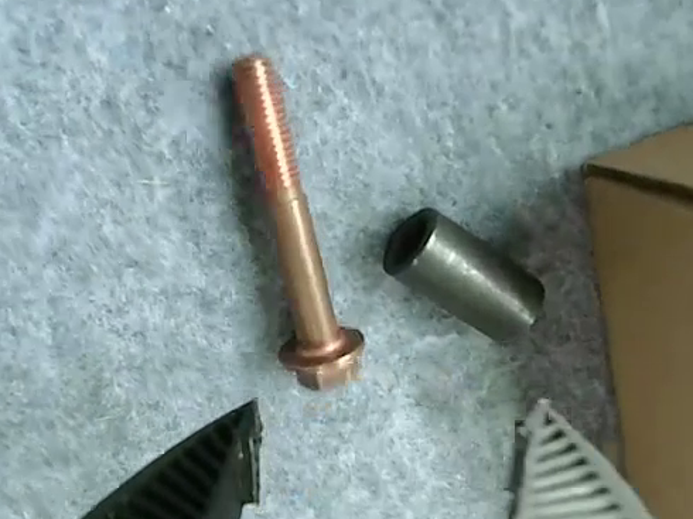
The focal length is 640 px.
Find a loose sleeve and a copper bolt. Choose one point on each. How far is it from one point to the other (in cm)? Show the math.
Loose sleeve: pixel (464, 277), depth ≈ 14.2 cm
Copper bolt: pixel (299, 260), depth ≈ 14.3 cm
Offset across the image ≈ 3.7 cm
Depth offset = 14.3 - 14.2 = 0.1 cm
Straight-line distance = √(offset across the image² + depth offset²) = √(3.7² + 0.1²) = 3.7 cm
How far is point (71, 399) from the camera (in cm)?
15.4
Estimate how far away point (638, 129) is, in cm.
15.3
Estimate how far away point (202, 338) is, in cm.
15.4
